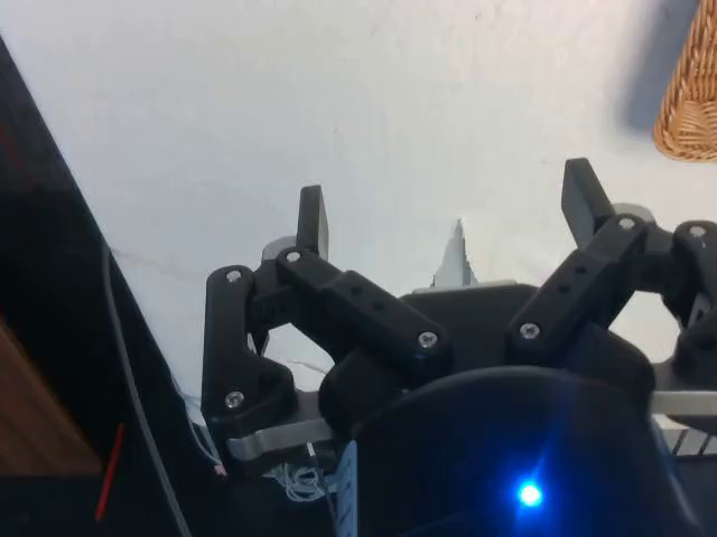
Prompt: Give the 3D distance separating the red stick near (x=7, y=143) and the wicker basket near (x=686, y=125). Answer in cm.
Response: 148.1 centimetres

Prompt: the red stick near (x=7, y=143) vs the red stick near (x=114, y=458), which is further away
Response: the red stick near (x=114, y=458)

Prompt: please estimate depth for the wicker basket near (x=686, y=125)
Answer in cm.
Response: 55.7 centimetres

